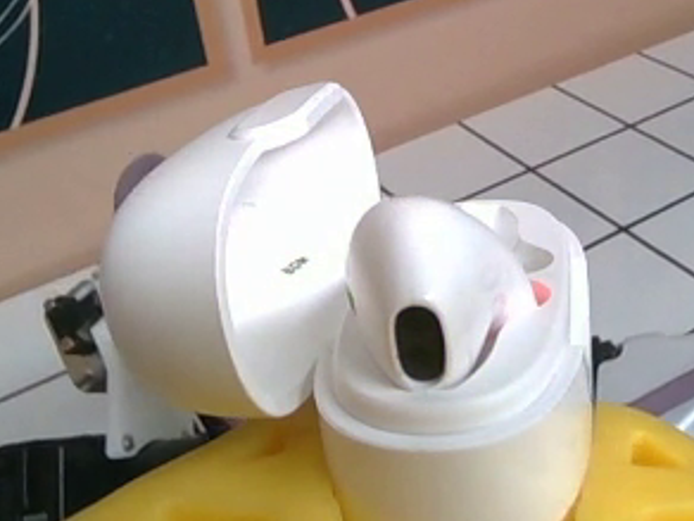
Would the gripper, opening to 30 millimetres, be too small for the earbud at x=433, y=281?
nope
Horizontally in the photo, is the path from the lid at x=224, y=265 to the earbud to the right or to the left?
right
